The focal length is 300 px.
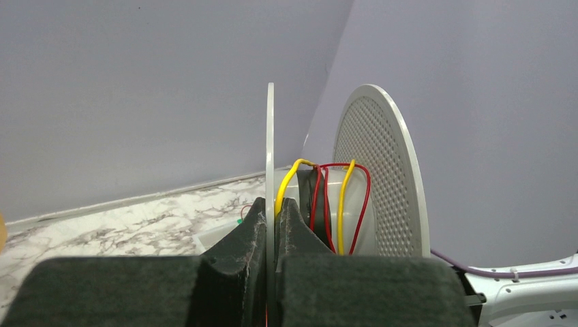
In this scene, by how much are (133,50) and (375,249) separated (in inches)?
25.85

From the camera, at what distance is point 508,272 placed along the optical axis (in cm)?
41.7

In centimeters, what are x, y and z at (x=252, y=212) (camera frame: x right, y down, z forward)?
(-1.6, 1.8, 11.9)

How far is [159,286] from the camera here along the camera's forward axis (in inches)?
1.24

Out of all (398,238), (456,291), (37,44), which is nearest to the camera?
(456,291)

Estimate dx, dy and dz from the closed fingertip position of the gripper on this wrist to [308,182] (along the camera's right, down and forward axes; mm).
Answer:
(17, -10, 26)

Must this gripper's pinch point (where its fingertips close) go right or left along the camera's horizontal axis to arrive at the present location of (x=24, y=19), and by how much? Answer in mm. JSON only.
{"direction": "left", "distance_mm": 437}

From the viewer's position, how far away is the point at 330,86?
1042mm

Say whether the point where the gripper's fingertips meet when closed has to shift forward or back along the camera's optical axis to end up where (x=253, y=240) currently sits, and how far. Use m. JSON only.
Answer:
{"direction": "back", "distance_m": 0.060}

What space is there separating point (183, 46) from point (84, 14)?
190 mm

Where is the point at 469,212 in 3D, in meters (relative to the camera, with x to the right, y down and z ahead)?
(0.469, 0.121, 0.771)

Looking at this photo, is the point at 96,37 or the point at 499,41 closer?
the point at 96,37

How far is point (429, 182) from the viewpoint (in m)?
0.840

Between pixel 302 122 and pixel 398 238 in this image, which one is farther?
pixel 302 122

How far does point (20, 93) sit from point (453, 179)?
984 mm

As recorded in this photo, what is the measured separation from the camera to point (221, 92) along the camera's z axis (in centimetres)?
80.8

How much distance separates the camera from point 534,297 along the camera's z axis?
0.393m

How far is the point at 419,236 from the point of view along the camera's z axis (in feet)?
0.395

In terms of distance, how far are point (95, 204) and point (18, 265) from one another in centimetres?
21.0

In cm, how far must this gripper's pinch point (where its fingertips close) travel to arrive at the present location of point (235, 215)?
75.5

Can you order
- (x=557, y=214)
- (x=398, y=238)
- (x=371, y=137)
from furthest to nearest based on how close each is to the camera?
(x=557, y=214)
(x=371, y=137)
(x=398, y=238)

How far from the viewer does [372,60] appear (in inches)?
35.66

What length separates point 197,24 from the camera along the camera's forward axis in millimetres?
660

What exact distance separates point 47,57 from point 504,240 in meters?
1.062

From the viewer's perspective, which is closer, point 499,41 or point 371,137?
point 371,137

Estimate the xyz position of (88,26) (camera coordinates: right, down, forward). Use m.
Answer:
(-0.377, -0.261, 0.541)

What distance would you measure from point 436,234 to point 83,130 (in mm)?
943
